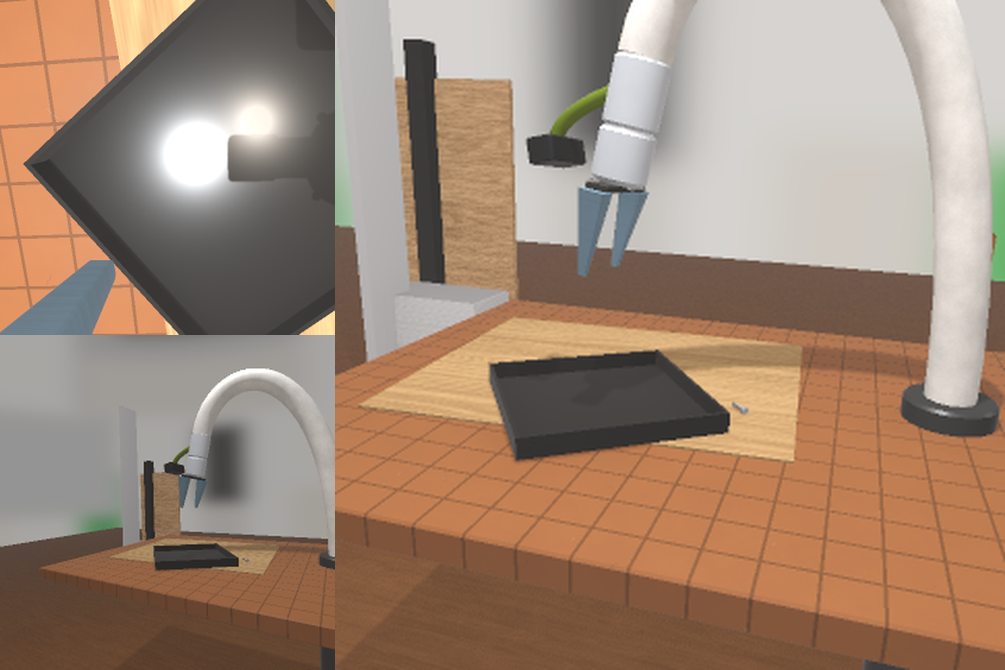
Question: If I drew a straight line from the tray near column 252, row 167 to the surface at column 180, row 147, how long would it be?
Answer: 4.7 cm

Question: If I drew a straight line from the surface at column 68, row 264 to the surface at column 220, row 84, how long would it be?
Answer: 16.5 cm

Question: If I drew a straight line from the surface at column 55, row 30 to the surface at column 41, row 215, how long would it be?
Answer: 12.2 cm

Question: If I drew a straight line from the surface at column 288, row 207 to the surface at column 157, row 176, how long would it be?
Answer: 8.6 cm

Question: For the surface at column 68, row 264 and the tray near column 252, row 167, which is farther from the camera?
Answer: the surface at column 68, row 264

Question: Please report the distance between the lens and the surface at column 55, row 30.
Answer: 24.2 cm

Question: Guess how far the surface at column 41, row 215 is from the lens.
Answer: 26.7 cm

